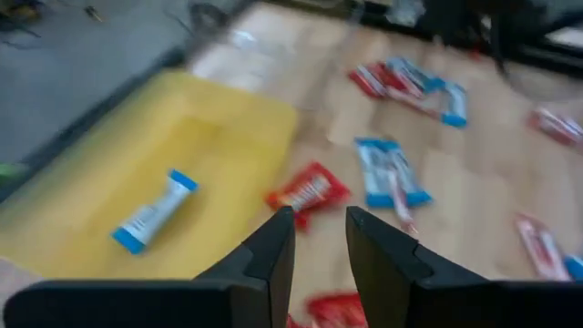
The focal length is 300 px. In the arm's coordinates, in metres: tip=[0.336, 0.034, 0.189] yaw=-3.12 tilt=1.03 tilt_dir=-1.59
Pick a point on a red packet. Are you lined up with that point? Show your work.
Red packet: at (539, 242)
Spot straight below the gripper: (291, 327)
Gap right in the picture ≈ 0.263 m
Gap up in the picture ≈ 0.079 m
Picture right, in the arm's axes = (cos(yaw), sin(yaw)) = (cos(-3.12), sin(-3.12)) = (-1.000, -0.022)
Picture up, in the arm's axes = (-sin(yaw), cos(yaw)) = (0.022, -1.000)
Move = gap right * picture right + gap up * picture up = 0.263 * (-1.000, -0.022) + 0.079 * (0.022, -1.000) = (-0.261, -0.085) m
New position = tip + move = (0.336, 0.034) + (-0.261, -0.085) = (0.075, -0.051) m
Distance to move = sqrt((-0.261)^2 + (-0.085)^2) = 0.274 m
Lined up (within 0.02 m)? 0.274 >= 0.02, so no
